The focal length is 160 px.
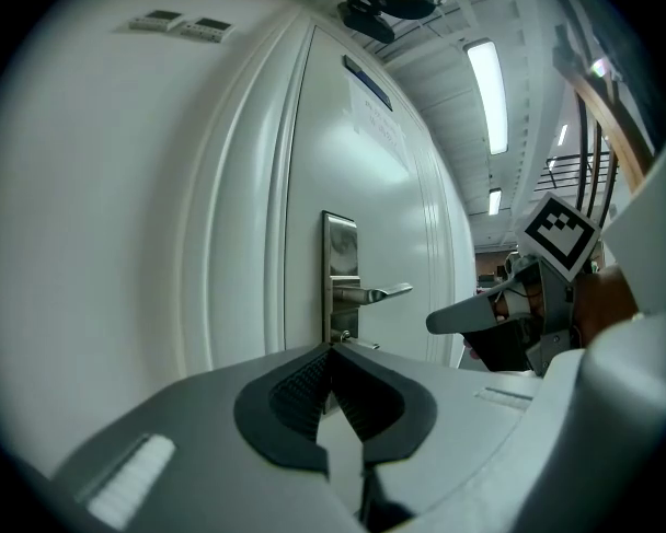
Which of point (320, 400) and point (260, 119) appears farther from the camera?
point (260, 119)

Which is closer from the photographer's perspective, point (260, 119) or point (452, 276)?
point (260, 119)

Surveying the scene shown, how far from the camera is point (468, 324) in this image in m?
0.123

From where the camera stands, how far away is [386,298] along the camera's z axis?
22.3 cm

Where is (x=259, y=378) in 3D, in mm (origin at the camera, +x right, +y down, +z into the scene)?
(-34, 52, 64)

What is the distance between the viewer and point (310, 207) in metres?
0.227

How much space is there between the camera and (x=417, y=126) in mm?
775

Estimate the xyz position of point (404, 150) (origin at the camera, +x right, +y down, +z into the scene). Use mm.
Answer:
(272, -438, 519)

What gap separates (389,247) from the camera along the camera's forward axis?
14.47 inches

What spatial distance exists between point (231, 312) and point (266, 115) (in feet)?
0.815

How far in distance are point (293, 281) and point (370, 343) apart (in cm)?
20.2

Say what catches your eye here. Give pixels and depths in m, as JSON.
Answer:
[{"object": "plate", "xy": [341, 277], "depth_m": 0.245}]

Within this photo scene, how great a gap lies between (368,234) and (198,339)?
11.85 inches

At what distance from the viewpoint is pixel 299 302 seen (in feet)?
0.680

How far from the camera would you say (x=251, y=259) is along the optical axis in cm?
15.8

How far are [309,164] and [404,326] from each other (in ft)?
1.404

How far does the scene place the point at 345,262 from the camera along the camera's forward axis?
0.836 feet

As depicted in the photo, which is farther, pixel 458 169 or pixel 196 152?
pixel 458 169
